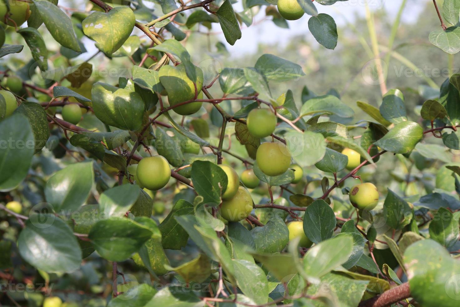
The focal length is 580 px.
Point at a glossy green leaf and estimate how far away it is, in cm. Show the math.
Location: (49, 245)
Opposite edges: (25, 227), (79, 267)
Size in the image = √((79 - 25)² + (267 - 227)²) = 67 px
Actual size ≈ 4.8 cm
Distance from the camera = focal length × actual size / size in the image = 580 × 4.8 / 67 = 41.6 cm
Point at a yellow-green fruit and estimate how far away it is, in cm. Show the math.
Location: (237, 206)
Opposite edges: (225, 218), (249, 193)
Size in the image = √((249 - 225)² + (218 - 193)²) = 35 px
Actual size ≈ 3.3 cm
Distance from the camera = focal length × actual size / size in the image = 580 × 3.3 / 35 = 54.7 cm
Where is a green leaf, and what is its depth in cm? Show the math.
Location: (118, 238)
Opposite edges: (88, 238), (151, 235)
Size in the image = √((151 - 88)² + (238 - 235)²) = 63 px
Actual size ≈ 4.6 cm
Distance from the camera = focal length × actual size / size in the image = 580 × 4.6 / 63 = 42.3 cm
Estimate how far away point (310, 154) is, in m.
0.422
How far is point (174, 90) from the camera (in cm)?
50.2
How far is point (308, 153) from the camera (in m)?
0.423
